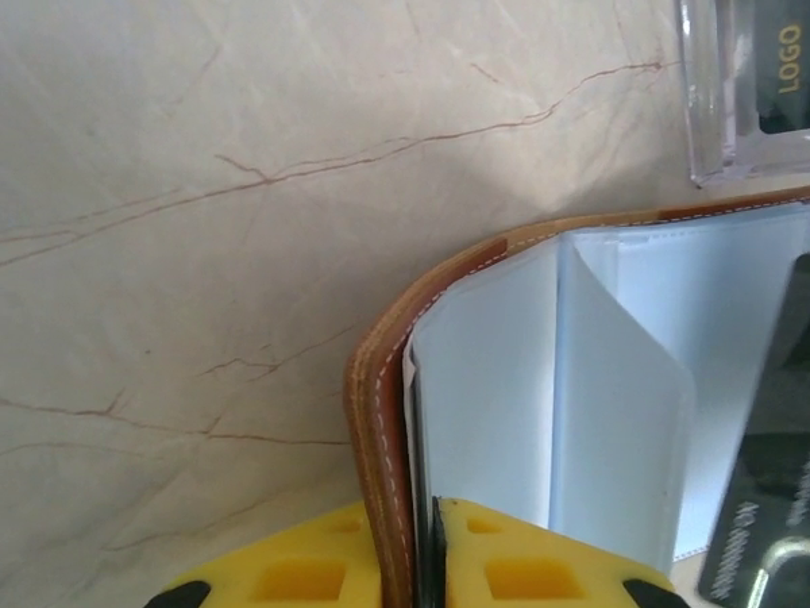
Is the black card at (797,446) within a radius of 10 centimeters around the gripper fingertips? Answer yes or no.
yes
